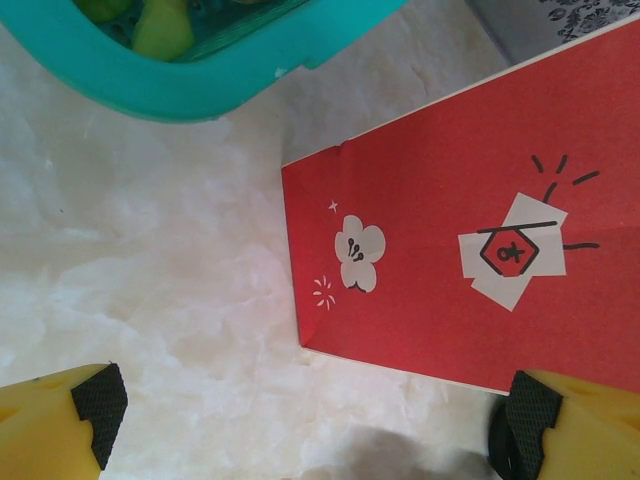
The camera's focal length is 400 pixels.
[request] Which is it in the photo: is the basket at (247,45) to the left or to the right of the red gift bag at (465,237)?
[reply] left
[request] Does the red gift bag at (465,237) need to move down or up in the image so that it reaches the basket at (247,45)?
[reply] up
